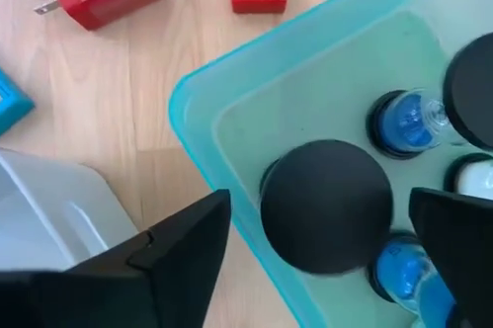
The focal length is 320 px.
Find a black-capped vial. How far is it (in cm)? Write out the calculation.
Pixel: (326, 205)
Endpoints: (326, 139), (326, 274)
Size in pixels = 274 − 139 = 135 px
Actual size ≈ 4.5 cm
Depth = focal length × actual size ÷ size in pixels = 320 × 4.5 ÷ 135 = 10.7 cm
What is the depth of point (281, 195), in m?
0.107
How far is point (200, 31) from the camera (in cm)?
20.8
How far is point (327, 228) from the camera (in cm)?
10.8
